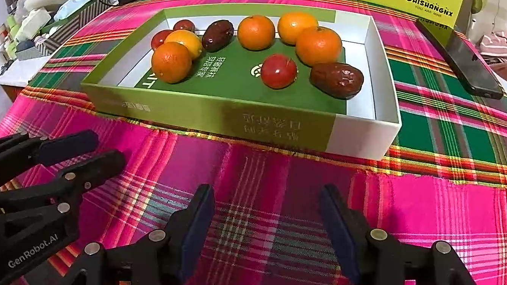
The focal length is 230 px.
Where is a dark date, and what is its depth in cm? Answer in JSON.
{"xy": [337, 79], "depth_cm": 15.7}
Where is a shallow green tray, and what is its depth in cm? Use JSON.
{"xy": [210, 113], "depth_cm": 13.9}
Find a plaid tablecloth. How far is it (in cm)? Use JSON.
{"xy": [437, 217], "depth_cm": 10.8}
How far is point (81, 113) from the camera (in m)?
0.184
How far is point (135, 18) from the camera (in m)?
0.329
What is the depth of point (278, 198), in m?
0.128
